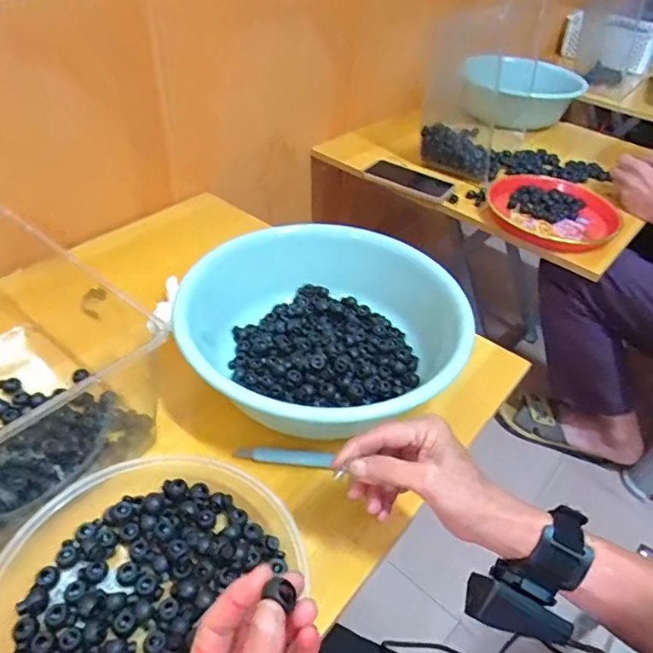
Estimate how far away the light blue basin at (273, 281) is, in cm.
56.8
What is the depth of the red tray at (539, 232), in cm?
90.0
